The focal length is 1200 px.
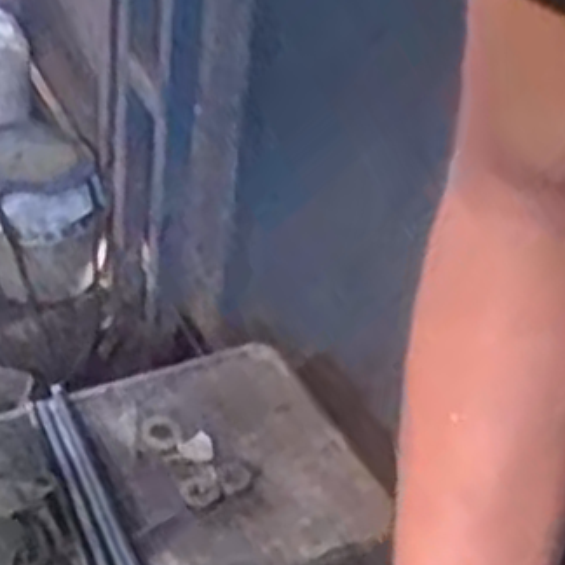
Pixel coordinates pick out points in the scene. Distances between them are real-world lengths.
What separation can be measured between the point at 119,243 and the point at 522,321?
1527 mm

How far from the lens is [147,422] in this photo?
122.7 centimetres

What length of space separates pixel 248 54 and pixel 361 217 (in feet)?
0.843

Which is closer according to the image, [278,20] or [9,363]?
[278,20]

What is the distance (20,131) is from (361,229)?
2.425 ft

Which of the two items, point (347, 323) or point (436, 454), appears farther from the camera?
point (347, 323)

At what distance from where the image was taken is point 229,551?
1.106m

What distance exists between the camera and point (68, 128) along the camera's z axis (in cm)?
216.0

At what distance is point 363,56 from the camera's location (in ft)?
5.066

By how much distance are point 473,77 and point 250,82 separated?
1.108m

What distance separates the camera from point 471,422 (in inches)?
16.83

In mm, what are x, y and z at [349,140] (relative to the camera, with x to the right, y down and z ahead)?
(86, -182, 1567)

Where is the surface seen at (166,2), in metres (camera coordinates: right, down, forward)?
(-0.140, -0.335, 1.468)

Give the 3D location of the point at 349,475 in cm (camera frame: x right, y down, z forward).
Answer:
(6.6, 19.0, 118.1)

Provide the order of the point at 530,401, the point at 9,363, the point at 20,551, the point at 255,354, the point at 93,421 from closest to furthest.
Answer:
the point at 530,401
the point at 20,551
the point at 93,421
the point at 255,354
the point at 9,363

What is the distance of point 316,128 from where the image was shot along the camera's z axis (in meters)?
1.541

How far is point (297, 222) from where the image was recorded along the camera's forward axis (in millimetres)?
1561

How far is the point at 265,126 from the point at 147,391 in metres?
0.419

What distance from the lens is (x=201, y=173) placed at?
1.646m

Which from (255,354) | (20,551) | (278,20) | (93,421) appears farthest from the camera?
(278,20)

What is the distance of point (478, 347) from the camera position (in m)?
0.431

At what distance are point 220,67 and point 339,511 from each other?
0.622m

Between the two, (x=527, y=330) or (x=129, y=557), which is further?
(x=129, y=557)
